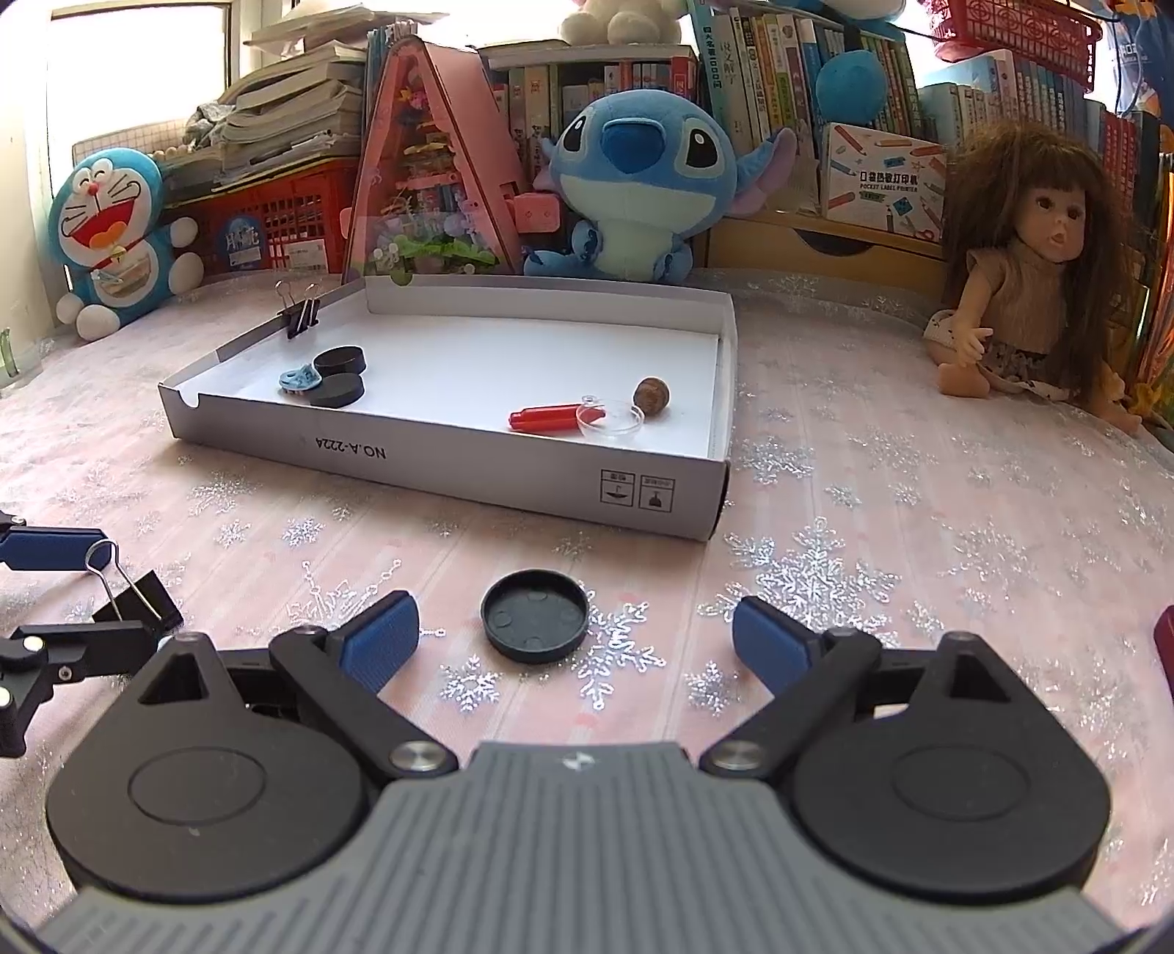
> If the camera's far clipping plane were pulled steadily inward, which of the black cap seen at (x=535, y=615) or the blue clip seen at (x=299, y=380) would get clipped first?
the blue clip
> If paper is unrolled rightward across the image from beyond both, which of the walnut or the blue clip seen at (x=299, y=380) vanishes under it first?
the blue clip
> Sweeping the binder clip seen at (x=299, y=309) away from the black cap seen at (x=535, y=615) means moving it which way in the image, right or left?
left
> Suppose a straight sweep across the picture passes the binder clip seen at (x=299, y=309) and then the walnut. Does it end on the left or right side?
right
